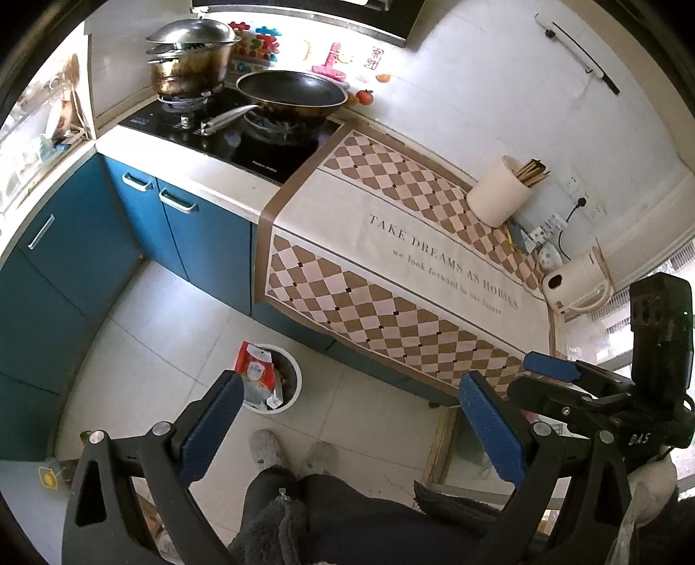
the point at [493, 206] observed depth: 70cm.
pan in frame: True.
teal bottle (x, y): Teal bottle not found.
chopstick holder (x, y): [500, 191]
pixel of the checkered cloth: [391, 261]
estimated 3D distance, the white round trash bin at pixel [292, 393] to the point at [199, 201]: 69cm.
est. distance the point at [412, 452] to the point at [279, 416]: 69cm.
